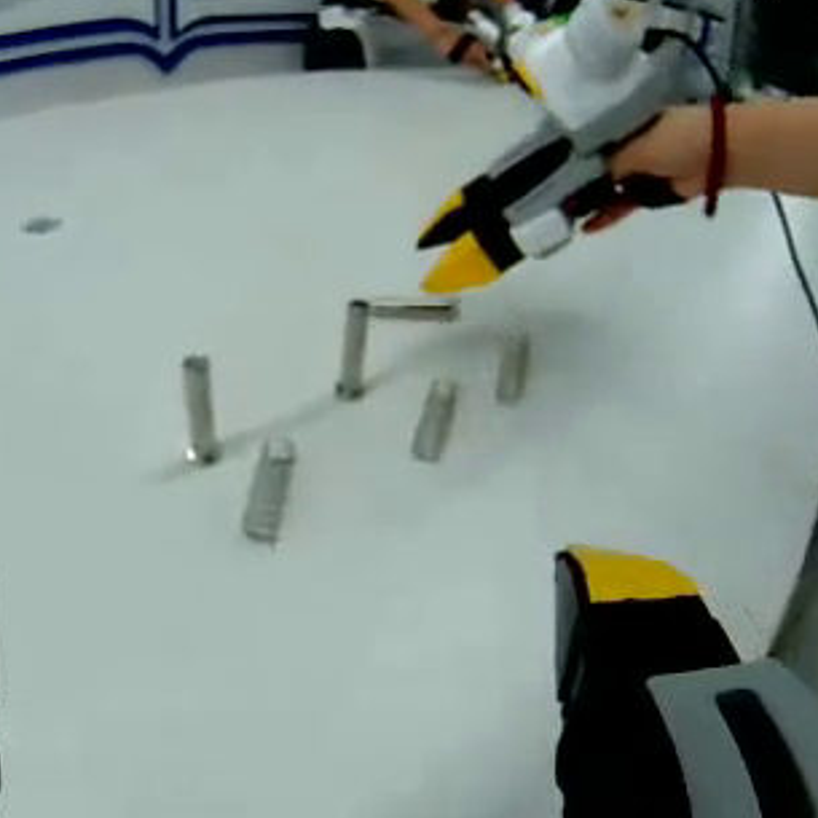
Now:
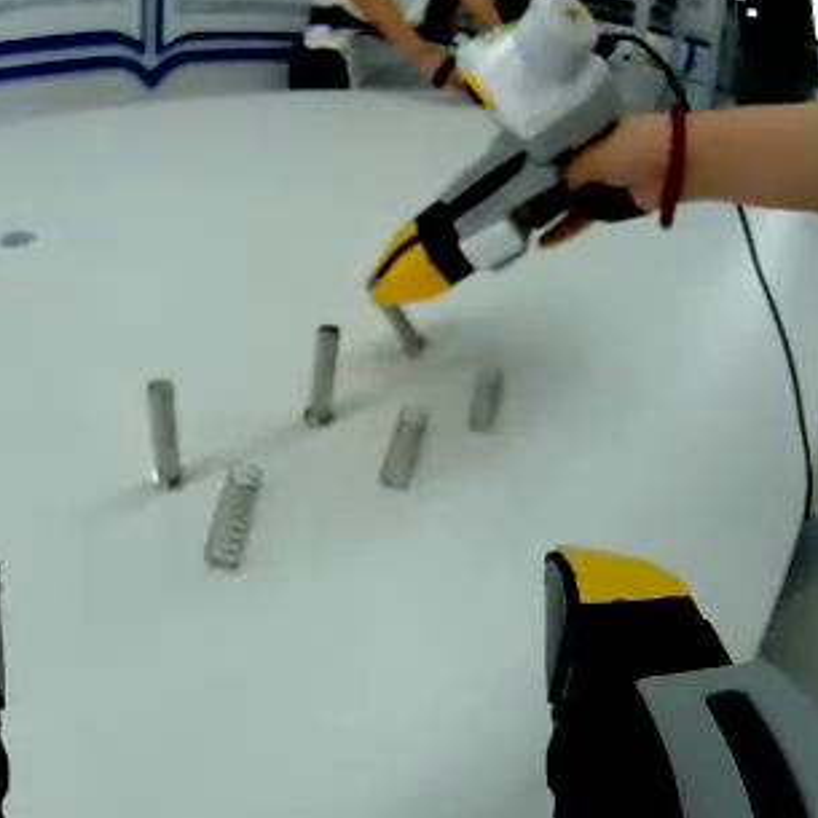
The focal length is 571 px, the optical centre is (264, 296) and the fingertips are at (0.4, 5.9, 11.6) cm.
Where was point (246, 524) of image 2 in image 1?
[281, 499]
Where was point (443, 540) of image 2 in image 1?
[473, 516]
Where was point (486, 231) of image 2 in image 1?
[536, 220]
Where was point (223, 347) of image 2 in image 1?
[255, 322]
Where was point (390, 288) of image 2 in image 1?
[443, 275]
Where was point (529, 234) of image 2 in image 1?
[575, 222]
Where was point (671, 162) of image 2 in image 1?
[713, 154]
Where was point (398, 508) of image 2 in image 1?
[429, 483]
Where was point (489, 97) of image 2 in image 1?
[538, 90]
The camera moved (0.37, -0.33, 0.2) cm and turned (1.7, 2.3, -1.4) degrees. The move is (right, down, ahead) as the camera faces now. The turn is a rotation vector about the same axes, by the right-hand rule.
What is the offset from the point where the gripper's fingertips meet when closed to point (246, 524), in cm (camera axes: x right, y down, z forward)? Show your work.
In image 1: (281, 499)
Lens distortion: small
Corrected for the turn = (281, 499) rotated by (-1.7, -2.3, 1.4) degrees = (253, 518)
Shift in x = 253 - 246 = 7 px, too small to triangulate
Depth by eye: about 24.0 cm
Right of the camera: about -0.8 cm
Down from the camera: about 10.2 cm
From the fingertips = (right, down, depth) - fingertips = (-0.8, 10.2, 24.0) - (0.4, 5.9, 11.6) = (-1.2, 4.3, 12.4) cm
Between the fingers? no
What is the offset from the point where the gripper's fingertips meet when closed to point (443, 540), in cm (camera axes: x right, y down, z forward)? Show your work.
In image 1: (473, 516)
Lens distortion: too large to triangulate
Depth by eye: about 23.4 cm
Right of the camera: about 8.2 cm
Down from the camera: about 11.1 cm
From the fingertips = (right, down, depth) - fingertips = (8.2, 11.1, 23.4) - (0.4, 5.9, 11.6) = (7.8, 5.2, 11.8) cm
Between the fingers? no
